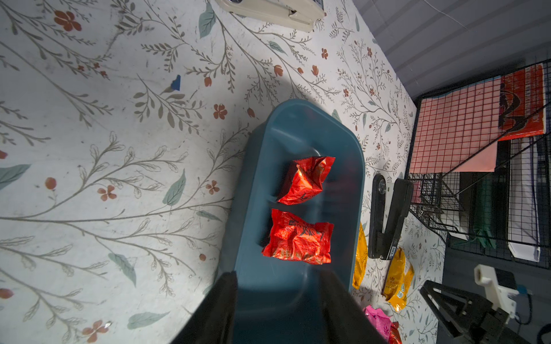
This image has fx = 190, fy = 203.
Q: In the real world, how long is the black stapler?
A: About 163 mm.
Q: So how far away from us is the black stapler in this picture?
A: About 371 mm.
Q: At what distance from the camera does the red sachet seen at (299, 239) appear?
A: About 233 mm.
